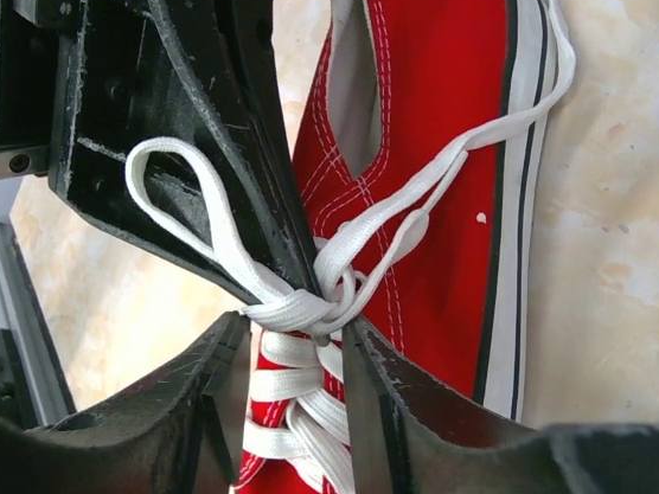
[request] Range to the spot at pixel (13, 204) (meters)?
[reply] 0.575 m
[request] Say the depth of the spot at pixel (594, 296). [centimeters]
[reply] 15.7 cm
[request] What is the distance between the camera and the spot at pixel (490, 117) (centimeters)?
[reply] 15.7 cm
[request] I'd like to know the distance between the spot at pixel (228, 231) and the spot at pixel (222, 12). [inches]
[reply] 2.2 in
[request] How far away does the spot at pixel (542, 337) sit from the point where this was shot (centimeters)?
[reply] 16.4 cm
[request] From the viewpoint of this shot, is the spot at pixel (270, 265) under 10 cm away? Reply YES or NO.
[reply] NO
